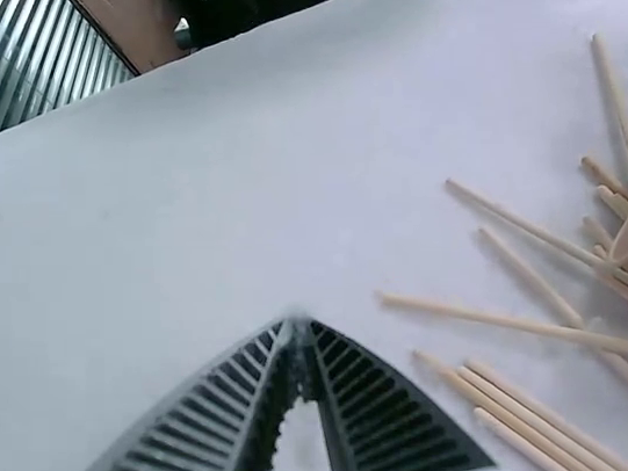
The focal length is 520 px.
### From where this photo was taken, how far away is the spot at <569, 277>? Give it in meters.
It's about 0.25 m away.

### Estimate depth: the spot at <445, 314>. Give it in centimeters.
Estimated at 26 cm.

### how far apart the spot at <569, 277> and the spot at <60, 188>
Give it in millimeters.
Around 390 mm, point to point.

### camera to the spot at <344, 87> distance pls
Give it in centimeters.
38 cm.

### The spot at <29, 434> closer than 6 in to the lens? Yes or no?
No

